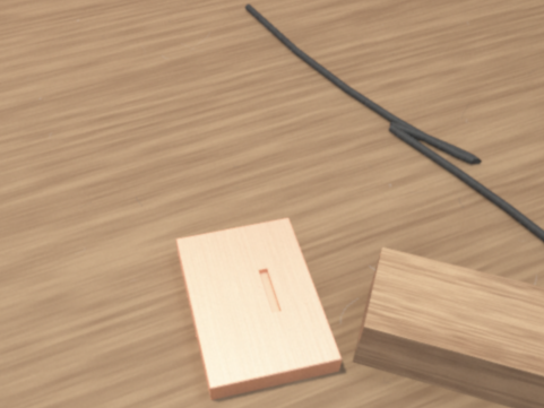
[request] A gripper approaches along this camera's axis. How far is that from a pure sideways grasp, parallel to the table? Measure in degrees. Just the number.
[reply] 49
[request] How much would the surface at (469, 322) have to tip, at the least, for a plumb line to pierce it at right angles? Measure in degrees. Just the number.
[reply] 0
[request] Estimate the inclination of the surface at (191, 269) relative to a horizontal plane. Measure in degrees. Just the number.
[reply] 0
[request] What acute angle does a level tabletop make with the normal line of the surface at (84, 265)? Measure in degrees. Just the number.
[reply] 90
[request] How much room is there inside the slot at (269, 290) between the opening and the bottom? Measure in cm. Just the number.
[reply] 0.3
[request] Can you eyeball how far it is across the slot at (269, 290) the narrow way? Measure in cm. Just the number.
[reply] 0.5
